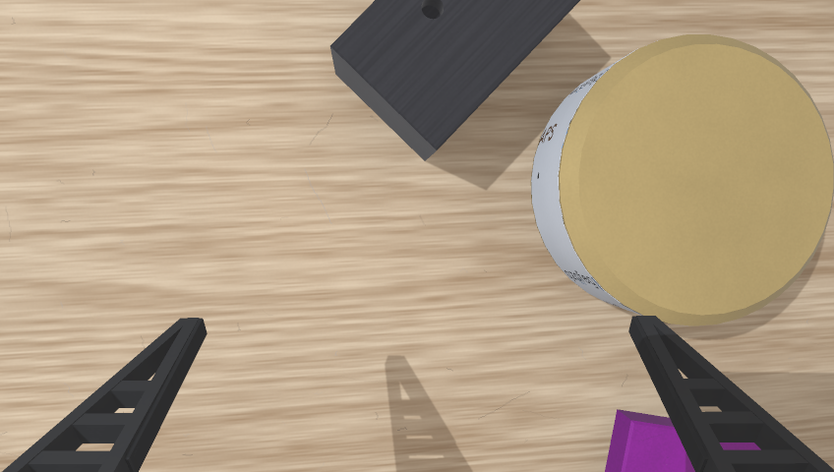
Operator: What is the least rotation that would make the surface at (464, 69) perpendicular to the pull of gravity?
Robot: about 0 degrees
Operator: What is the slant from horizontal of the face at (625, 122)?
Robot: about 0 degrees
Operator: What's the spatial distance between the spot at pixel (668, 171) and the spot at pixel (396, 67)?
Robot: about 3.2 inches
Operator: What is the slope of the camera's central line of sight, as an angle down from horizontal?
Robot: about 84 degrees
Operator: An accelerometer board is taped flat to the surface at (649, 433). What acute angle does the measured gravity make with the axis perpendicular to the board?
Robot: about 0 degrees
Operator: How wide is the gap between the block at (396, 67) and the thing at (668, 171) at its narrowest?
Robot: about 0.7 inches
